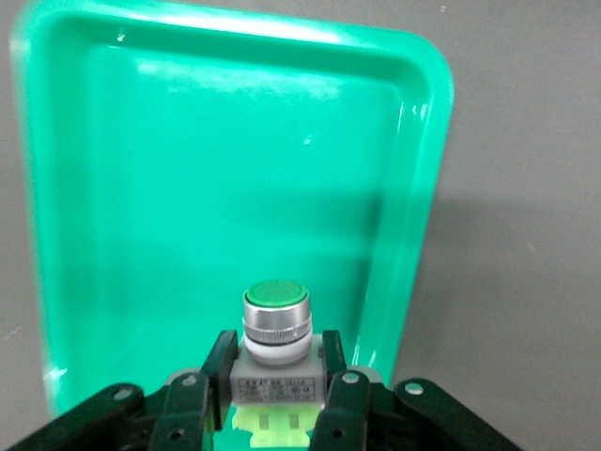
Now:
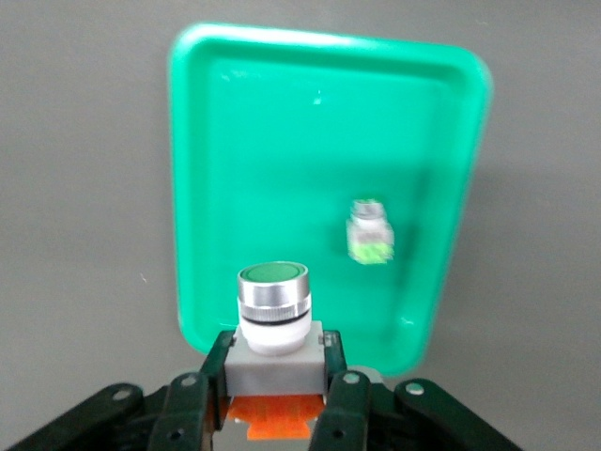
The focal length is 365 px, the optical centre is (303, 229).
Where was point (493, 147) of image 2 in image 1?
[463, 170]
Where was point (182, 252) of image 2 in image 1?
[52, 301]
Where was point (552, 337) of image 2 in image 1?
[545, 415]
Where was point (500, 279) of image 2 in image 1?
[476, 340]
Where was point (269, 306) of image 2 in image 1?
moved
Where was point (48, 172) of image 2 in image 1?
out of view
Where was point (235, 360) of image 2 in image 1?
moved
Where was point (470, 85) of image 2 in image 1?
[429, 85]
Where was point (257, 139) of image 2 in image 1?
[155, 153]
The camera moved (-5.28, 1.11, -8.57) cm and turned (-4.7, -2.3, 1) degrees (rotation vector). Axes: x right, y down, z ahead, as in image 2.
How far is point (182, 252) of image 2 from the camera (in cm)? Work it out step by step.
Match in image 1: (52, 301)
Lens distortion: small
With the camera's turn undone = (52, 301) rotated by (4.7, 2.3, -1) degrees = (77, 273)
Shift in x = 77 − 182 = -105 px
Pixels from centre = 77 − 303 = -226 px
Depth = (focal length × move right − pixels from centre × move ahead) ÷ shift = (365 × (-5.28) − (-226) × (-8.57)) ÷ (-105) = (-1927.2 − 1936.82) ÷ (-105) = -3864.02 ÷ (-105) = 36.8 cm
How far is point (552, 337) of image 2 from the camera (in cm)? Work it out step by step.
Match in image 1: (545, 415)
Lens distortion: small
With the camera's turn undone = (545, 415) rotated by (4.7, 2.3, -1) degrees = (560, 379)
Shift in y = 379 − 337 = 42 px
Pixels from centre = 379 − 229 = 150 px
Depth = (focal length × move down − pixels from centre × move ahead) ÷ shift = (365 × 1.11 − 150 × (-8.57)) ÷ 42 = (405.15 − (-1285.5)) ÷ 42 = 1690.65 ÷ 42 = 40.3 cm
